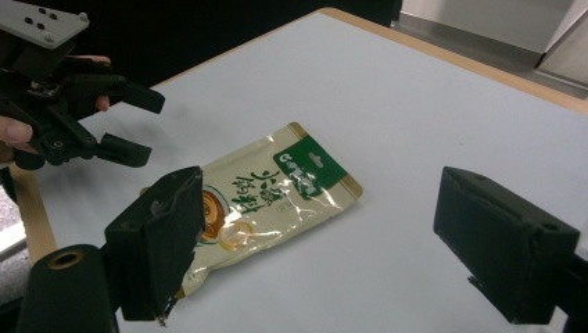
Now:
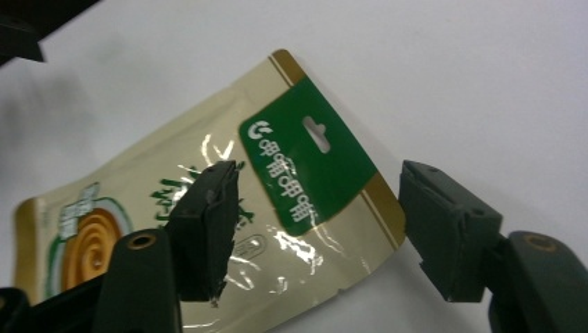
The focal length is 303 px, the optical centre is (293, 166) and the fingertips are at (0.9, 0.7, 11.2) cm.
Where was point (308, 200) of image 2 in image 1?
[313, 186]
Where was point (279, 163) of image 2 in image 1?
[298, 171]
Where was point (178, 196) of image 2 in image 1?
[247, 184]
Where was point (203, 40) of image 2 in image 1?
[244, 113]
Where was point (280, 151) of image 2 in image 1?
[298, 166]
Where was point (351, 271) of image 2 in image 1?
[335, 210]
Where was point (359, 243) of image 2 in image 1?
[338, 200]
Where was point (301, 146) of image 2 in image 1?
[308, 164]
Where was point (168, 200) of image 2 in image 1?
[242, 186]
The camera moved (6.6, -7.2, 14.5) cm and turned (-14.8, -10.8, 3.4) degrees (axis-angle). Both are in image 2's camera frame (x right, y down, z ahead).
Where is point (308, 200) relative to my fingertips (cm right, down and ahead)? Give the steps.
Same point in image 1: (313, 186)
Lens distortion: small
Corrected for the turn = (313, 186) rotated by (14.8, 10.8, -3.4) degrees = (372, 103)
Shift in y = 103 − 200 = -97 px
Pixels from centre = 103 − 166 = -63 px
Depth = (focal length × move down − pixels from centre × move ahead) / shift = (303 × (-7.2) − (-63) × 14.5) / (-97) = (-2181.6 − (-913.5)) / (-97) = -1268.1 / (-97) = 13.1 cm
Right of the camera = (x − centre x) × depth / focal length = (308 − 293) × 13.1 / 303 = 0.6 cm
Down from the camera = (y − centre y) × depth / focal length = (200 − 166) × 13.1 / 303 = 1.5 cm
Offset = (right, down, depth) − fingertips = (0.6, 1.5, 13.1) − (0.9, 0.7, 11.2) = (-0.3, 0.8, 1.9) cm
Between the fingers? no
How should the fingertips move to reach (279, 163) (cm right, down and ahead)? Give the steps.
Same point in image 1: (298, 171)
Lens distortion: small
Corrected for the turn = (298, 171) rotated by (14.8, 10.8, -3.4) degrees = (355, 88)
Shift in x = 355 − 279 = 76 px
Pixels from centre = 355 − 293 = 62 px
Depth = (focal length × move right − pixels from centre × move ahead) / shift = (303 × 6.6 − 62 × 14.5) / 76 = (1999.8 − 899) / 76 = 1100.8 / 76 = 14.5 cm
Right of the camera = (x − centre x) × depth / focal length = (279 − 293) × 14.5 / 303 = -0.7 cm
Down from the camera = (y − centre y) × depth / focal length = (163 − 166) × 14.5 / 303 = -0.1 cm
Offset = (right, down, depth) − fingertips = (-0.7, -0.1, 14.5) − (0.9, 0.7, 11.2) = (-1.6, -0.8, 3.3) cm
Between the fingers? no
